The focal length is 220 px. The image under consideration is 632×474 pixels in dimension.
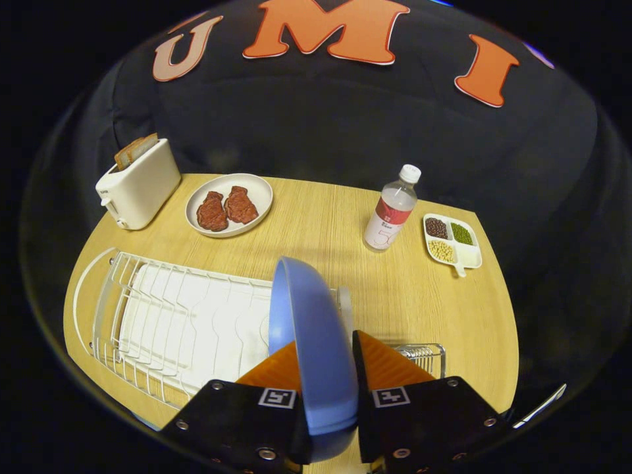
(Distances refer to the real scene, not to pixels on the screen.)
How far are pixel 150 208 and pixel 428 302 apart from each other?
2.041ft

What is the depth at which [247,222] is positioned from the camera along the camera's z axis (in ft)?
1.332

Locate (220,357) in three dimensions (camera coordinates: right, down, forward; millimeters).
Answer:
(-145, 198, 246)

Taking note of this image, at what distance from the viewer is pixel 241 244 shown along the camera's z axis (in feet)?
1.273

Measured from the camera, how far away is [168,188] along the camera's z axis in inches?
17.51

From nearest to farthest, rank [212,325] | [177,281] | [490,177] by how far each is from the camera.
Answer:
[212,325] → [177,281] → [490,177]

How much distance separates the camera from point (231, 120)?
1.550 ft

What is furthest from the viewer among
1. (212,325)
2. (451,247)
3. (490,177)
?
(490,177)

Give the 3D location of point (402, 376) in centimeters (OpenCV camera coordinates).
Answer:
(3.8, 7.3, 7.3)

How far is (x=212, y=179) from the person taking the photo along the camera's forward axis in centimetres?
52.2

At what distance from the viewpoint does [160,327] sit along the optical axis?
10.18 inches

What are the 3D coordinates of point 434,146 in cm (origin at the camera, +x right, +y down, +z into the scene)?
(29.5, -27.0, 44.4)

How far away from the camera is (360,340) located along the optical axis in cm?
11.7

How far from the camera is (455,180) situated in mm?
504

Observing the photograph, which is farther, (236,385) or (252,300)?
(252,300)

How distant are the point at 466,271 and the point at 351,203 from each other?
30.8 cm

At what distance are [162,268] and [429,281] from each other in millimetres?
501

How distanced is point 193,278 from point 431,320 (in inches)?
16.34

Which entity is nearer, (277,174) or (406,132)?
(406,132)

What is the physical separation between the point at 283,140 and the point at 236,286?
430mm

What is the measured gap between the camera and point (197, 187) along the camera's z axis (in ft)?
1.620

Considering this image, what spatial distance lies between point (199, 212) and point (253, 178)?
15.9 cm

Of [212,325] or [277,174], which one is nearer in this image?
[212,325]
